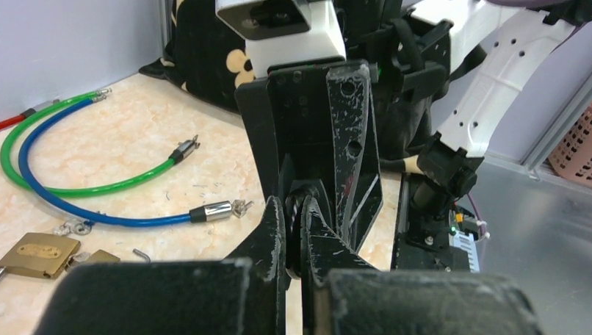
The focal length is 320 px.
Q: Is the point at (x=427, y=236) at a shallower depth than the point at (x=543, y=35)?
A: no
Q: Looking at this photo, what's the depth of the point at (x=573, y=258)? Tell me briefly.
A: The depth is 54.5 centimeters.
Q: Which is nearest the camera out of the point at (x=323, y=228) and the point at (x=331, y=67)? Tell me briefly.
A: Pretty sure it's the point at (x=323, y=228).
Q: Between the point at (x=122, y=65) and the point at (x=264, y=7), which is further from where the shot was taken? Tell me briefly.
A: The more distant is the point at (x=122, y=65).
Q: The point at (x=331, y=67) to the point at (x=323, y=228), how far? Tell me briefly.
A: Around 10.3 centimeters, point to point.
